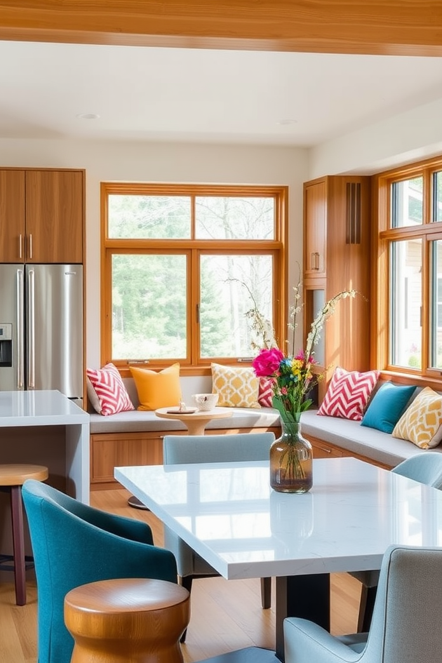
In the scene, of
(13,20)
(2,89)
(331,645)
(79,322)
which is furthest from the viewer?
(79,322)

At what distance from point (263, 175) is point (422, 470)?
4.69m

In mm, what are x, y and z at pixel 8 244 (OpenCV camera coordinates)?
(-1567, -643, 7057)

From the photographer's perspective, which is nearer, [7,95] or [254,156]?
[7,95]

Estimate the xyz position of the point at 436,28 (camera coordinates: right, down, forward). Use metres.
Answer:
(0.85, -1.20, 3.82)

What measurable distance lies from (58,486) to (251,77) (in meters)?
2.48

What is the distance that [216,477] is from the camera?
3543mm

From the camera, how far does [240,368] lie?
799 centimetres

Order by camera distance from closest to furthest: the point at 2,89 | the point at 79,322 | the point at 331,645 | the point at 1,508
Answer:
the point at 331,645
the point at 1,508
the point at 2,89
the point at 79,322

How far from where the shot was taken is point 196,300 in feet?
26.7

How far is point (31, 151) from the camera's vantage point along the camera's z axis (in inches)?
295

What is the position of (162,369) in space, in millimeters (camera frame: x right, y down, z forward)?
(-488, 318, 8021)

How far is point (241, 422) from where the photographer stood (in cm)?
747

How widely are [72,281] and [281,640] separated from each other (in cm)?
438

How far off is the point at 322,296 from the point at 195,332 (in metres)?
1.13

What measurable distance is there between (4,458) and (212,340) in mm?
3683

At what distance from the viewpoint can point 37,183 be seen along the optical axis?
709 cm

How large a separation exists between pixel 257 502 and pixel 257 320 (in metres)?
0.65

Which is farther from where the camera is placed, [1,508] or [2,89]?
[2,89]

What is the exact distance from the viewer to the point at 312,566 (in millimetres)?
2364

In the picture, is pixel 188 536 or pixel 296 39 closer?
pixel 188 536

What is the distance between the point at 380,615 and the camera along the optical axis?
2.08m

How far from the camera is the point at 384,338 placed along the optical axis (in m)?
7.55
